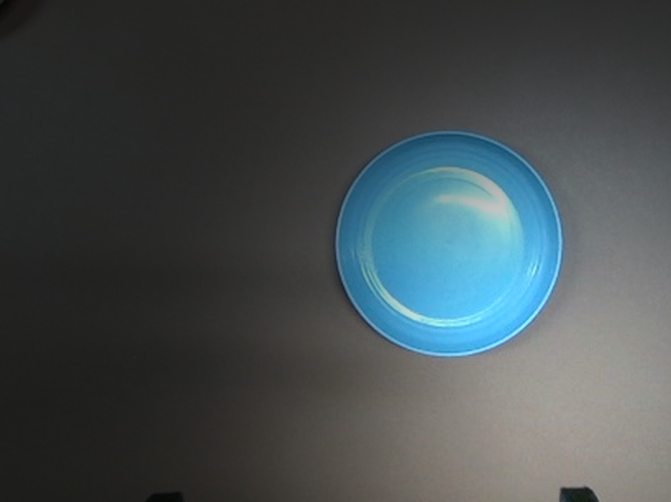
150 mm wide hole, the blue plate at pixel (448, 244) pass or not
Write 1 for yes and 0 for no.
0
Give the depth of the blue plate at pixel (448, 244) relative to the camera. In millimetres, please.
573
